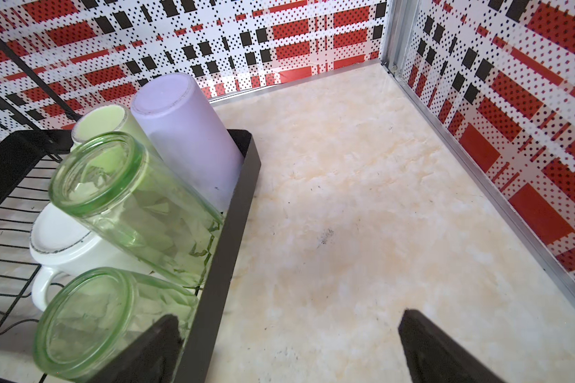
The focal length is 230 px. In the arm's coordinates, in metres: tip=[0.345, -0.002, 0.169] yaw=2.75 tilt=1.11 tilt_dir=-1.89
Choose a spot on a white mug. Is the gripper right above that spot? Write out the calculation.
White mug: at (70, 250)
Going straight down, the gripper lands at: (311, 363)
Gap right in the picture ≈ -0.198 m
Gap up in the picture ≈ 0.069 m
Picture right, in the arm's axes = (cos(yaw), sin(yaw)) = (cos(2.75), sin(2.75)) = (-0.924, 0.382)
Picture up, in the arm's axes = (-sin(yaw), cos(yaw)) = (-0.382, -0.924)
Move = gap right · picture right + gap up · picture up = -0.198 · (-0.924, 0.382) + 0.069 · (-0.382, -0.924) = (0.157, -0.139) m
New position = tip + move = (0.345, -0.002) + (0.157, -0.139) = (0.502, -0.141) m
Length of the move = √(0.157² + (-0.139)²) = 0.210 m
Lined up (within 0.02 m)? 0.210 ≥ 0.02, so no
